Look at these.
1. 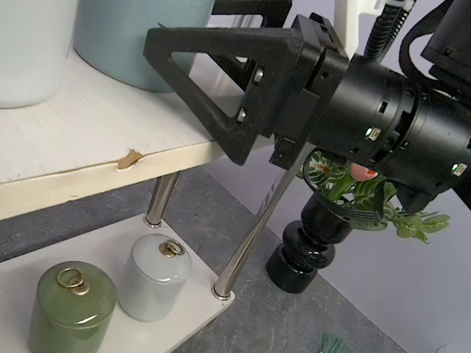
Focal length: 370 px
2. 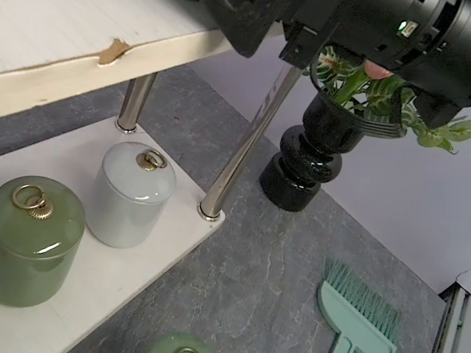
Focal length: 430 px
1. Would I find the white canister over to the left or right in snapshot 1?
left
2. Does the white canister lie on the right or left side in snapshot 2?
left
